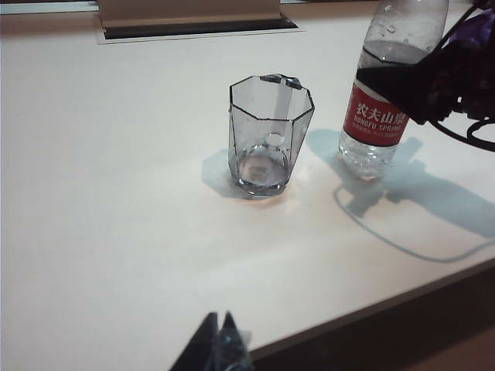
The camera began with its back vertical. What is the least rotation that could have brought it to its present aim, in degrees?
45°.

